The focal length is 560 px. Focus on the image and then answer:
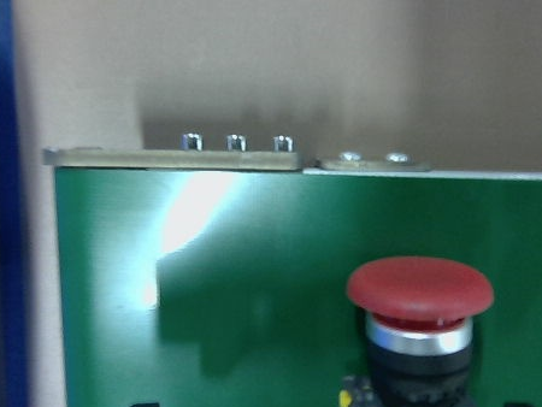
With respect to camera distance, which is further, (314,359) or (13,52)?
(13,52)

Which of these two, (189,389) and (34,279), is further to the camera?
(34,279)

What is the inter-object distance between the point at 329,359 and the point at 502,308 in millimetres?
58

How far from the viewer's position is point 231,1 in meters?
0.234

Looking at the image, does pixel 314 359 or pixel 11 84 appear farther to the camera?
pixel 11 84

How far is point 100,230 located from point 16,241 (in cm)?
9.5

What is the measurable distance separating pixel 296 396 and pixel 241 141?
0.107 m

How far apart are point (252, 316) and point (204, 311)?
0.016 meters

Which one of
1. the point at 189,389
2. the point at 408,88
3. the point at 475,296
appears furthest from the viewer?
the point at 408,88

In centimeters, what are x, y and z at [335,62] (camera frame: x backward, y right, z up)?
(-23.5, 2.7, 5.9)

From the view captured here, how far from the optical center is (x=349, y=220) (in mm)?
175

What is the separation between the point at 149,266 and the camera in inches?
7.06

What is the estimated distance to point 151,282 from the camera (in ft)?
0.591

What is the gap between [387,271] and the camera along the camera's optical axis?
0.566ft

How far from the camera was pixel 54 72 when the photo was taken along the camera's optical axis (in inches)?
9.53

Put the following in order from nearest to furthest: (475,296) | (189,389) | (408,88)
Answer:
(475,296) → (189,389) → (408,88)

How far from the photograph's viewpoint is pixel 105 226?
178 mm

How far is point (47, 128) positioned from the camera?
24.5 cm

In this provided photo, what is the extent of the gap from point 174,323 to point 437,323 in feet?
0.273

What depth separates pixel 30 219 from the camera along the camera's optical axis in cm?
25.1

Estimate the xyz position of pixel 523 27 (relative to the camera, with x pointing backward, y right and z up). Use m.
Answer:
(-0.228, 0.104, 0.073)

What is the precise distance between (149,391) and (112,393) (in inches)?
0.49

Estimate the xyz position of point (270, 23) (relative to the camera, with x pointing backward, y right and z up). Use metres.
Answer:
(-0.234, 0.000, 0.075)
